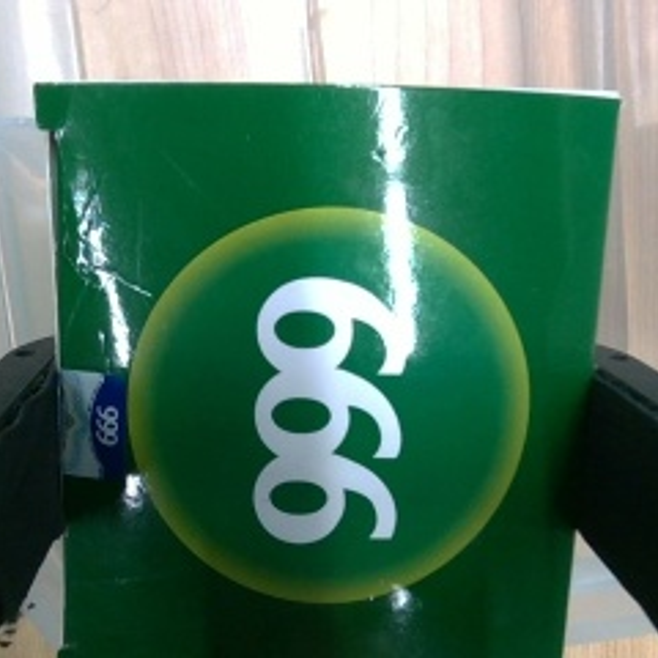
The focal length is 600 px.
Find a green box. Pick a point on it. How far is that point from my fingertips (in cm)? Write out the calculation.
Where the fingertips would meet: pixel (303, 363), depth ≈ 11.2 cm
Green box: pixel (335, 382), depth ≈ 7.6 cm
Forward = object depth - fingertip depth = 7.6 - 11.2 = -3.6 cm
Right of the fingertips ≈ 0.1 cm
Down from the fingertips ≈ 0.0 cm
Distance = √(forward² + right² + down²) = √((-3.6)² + 0.1² + 0.0²) = 3.6 cm
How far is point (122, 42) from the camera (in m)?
0.188
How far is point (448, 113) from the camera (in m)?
0.072
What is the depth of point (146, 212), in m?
0.074
